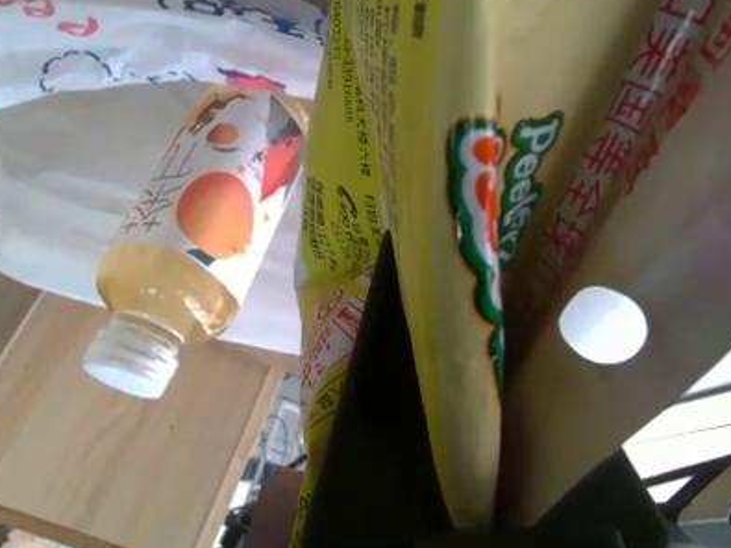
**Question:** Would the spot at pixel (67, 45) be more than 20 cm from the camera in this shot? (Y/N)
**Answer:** Y.

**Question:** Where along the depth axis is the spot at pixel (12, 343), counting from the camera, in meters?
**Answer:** 0.656 m.

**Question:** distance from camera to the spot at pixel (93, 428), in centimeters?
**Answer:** 67.8 cm.

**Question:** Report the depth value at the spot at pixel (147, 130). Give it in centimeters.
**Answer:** 37.8 cm.

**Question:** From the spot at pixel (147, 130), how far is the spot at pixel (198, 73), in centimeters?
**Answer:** 13.4 cm.

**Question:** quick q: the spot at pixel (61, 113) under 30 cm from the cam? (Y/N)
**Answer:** N.

